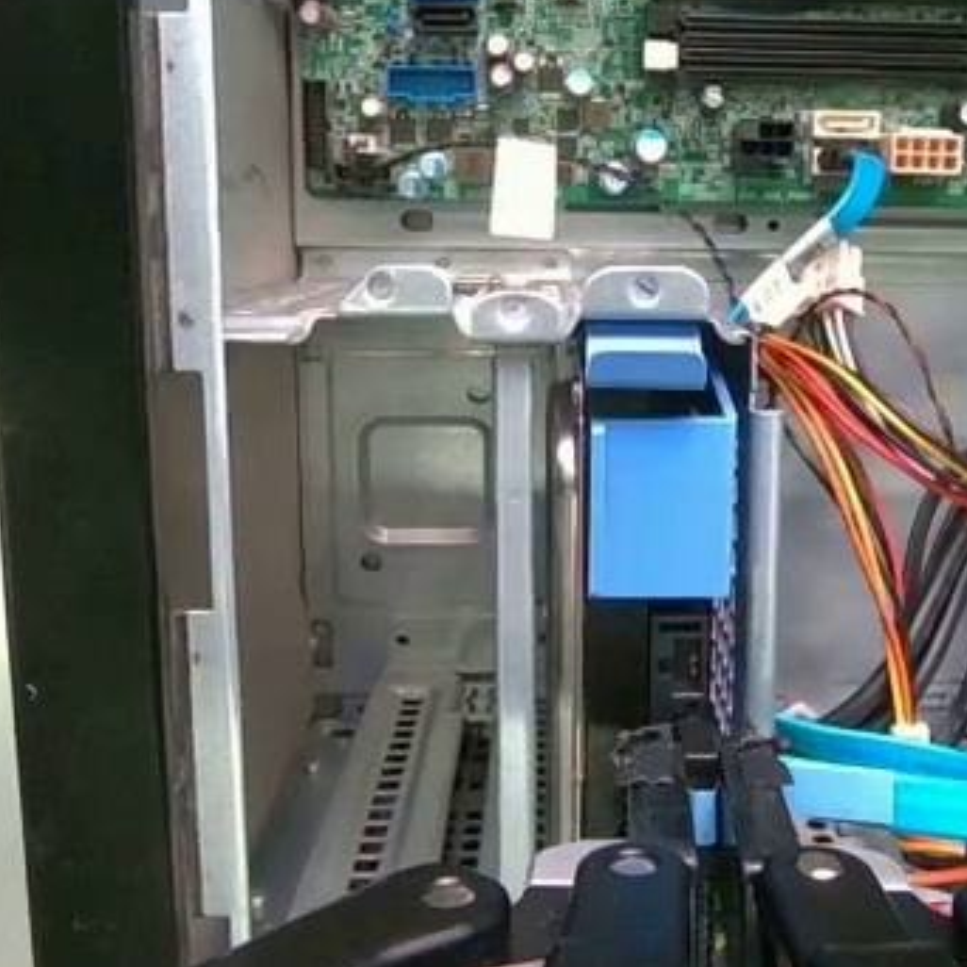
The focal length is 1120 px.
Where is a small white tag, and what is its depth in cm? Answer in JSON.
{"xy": [521, 199], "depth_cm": 24.6}
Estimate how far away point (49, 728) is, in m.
0.14
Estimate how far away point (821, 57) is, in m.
0.29
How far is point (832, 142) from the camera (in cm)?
29.7
